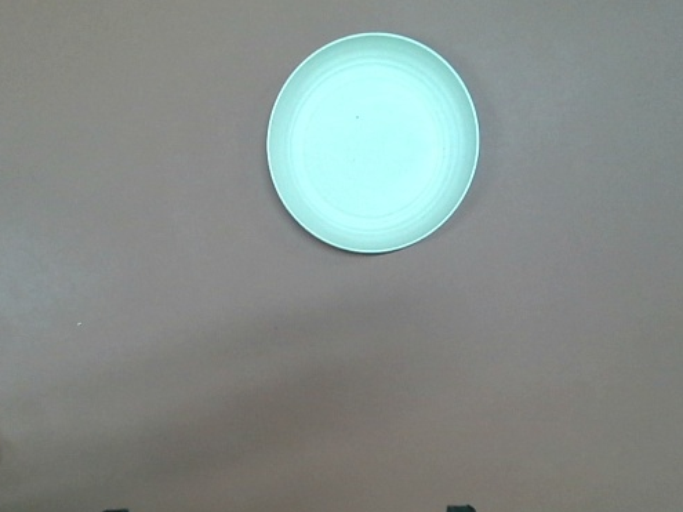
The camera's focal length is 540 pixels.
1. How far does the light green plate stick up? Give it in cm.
1.5
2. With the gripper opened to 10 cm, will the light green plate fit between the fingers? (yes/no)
no
